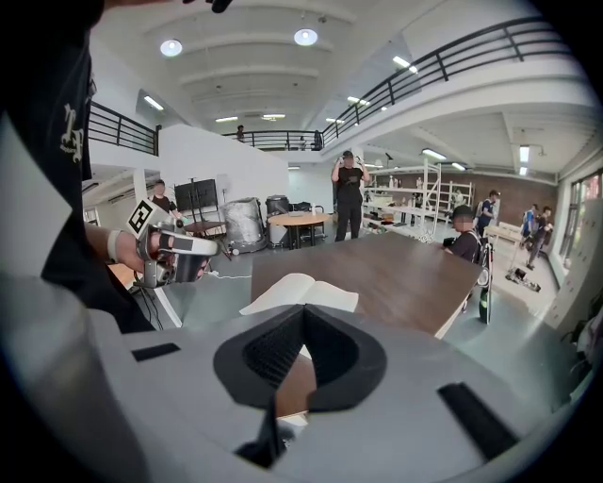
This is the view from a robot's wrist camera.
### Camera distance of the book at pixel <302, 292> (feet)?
about 1.6 ft

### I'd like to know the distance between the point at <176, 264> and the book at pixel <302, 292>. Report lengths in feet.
about 1.3 ft

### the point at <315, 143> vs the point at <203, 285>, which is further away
the point at <315, 143>

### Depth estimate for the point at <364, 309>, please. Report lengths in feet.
about 1.4 ft

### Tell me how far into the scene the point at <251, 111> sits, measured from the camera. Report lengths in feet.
about 19.1 ft

